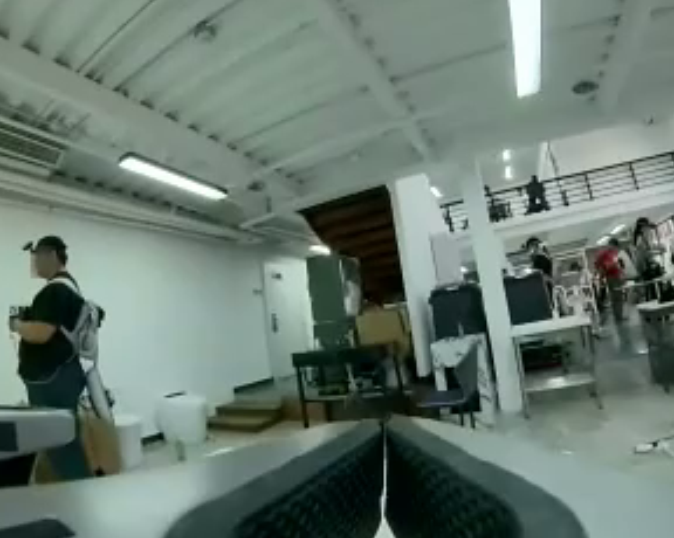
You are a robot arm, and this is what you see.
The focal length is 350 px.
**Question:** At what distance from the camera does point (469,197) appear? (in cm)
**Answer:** 332.0 cm.

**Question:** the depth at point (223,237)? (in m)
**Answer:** 4.881 m.

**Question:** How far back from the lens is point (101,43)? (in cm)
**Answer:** 176.8 cm.

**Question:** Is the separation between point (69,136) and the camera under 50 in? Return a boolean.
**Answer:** False

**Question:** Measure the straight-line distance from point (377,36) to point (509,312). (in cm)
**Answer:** 269.3 cm.

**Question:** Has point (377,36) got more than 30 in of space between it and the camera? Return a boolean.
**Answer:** True

